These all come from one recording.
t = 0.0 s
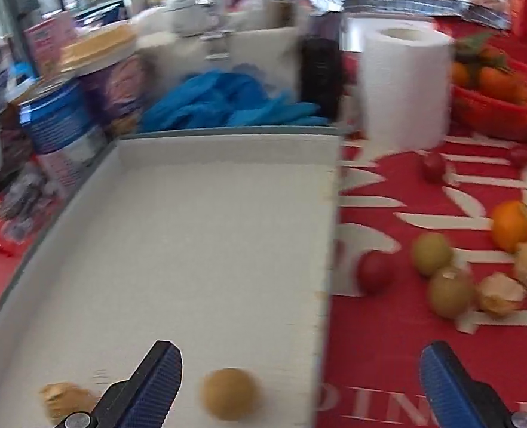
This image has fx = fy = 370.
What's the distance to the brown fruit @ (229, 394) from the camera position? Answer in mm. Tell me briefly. Approximately 147 mm.
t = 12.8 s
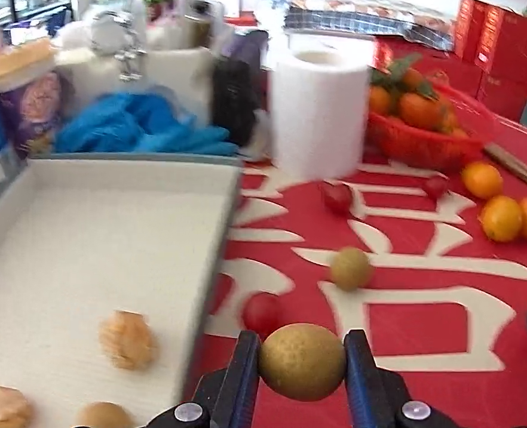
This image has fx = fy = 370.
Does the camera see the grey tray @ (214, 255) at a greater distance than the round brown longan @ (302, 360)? Yes
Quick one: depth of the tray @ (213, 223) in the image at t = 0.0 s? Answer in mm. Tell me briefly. About 262 mm.
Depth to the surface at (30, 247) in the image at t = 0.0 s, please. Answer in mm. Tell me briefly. Roughly 232 mm.
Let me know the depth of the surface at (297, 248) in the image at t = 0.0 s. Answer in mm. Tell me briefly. I'd estimate 234 mm.
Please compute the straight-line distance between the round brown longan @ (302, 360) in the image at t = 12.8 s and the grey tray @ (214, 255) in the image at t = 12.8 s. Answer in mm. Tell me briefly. 112 mm or so.
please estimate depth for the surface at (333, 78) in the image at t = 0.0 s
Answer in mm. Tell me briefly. I'd estimate 320 mm.
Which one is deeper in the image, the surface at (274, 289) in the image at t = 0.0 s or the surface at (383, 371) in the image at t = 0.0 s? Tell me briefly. That's the surface at (274, 289) in the image at t = 0.0 s.
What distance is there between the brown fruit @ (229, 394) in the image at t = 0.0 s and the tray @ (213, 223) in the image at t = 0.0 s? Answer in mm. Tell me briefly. Around 136 mm.
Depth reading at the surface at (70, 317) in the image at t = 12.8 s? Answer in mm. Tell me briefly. The depth is 202 mm.
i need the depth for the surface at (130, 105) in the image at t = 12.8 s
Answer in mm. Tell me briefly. It's 310 mm away.
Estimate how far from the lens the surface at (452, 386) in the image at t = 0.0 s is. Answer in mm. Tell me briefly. About 79 mm.
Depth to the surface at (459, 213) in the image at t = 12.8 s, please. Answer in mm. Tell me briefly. 281 mm from the camera.
